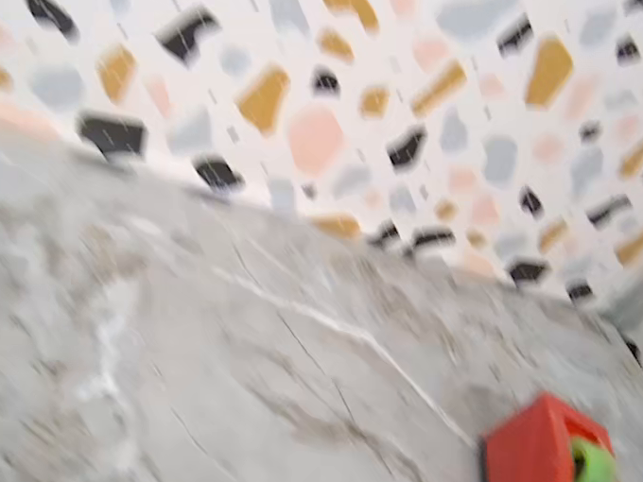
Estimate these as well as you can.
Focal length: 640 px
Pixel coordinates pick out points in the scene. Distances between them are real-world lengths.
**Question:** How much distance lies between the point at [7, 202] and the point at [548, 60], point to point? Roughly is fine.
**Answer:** About 47 cm, straight-line.

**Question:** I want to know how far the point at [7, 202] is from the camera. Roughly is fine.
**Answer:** The point at [7, 202] sits about 40 cm away.

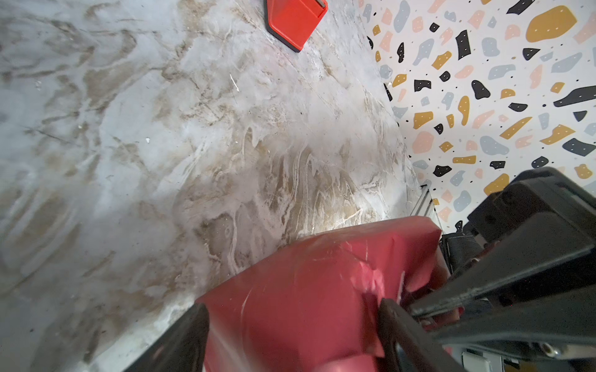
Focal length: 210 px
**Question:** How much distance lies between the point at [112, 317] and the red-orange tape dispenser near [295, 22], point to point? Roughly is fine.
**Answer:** About 34 cm, straight-line.

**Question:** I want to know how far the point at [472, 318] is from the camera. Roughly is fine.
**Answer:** The point at [472, 318] sits about 9 cm away.

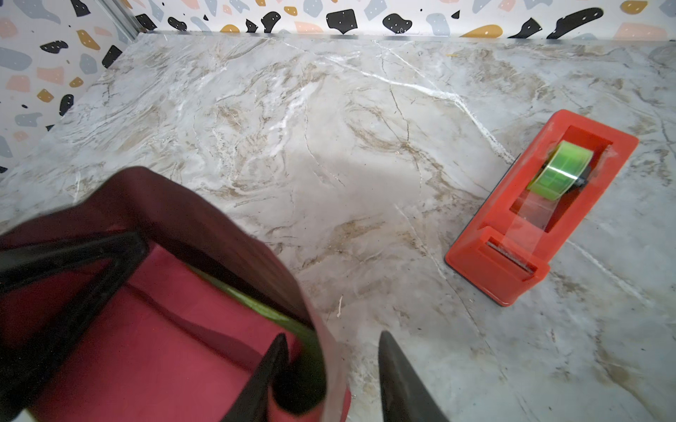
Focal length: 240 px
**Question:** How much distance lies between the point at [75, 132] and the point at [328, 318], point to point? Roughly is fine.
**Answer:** About 55 cm, straight-line.

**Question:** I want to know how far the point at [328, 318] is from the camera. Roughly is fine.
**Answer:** The point at [328, 318] sits about 23 cm away.

